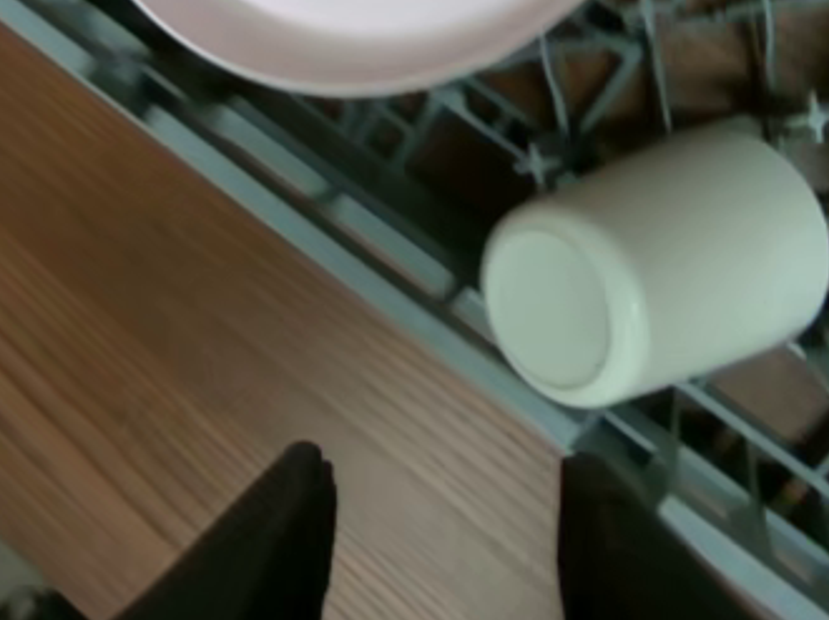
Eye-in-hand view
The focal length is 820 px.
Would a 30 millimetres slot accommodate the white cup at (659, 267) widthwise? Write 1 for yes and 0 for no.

0

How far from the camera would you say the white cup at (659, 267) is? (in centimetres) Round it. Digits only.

21

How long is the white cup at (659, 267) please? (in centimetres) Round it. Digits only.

10

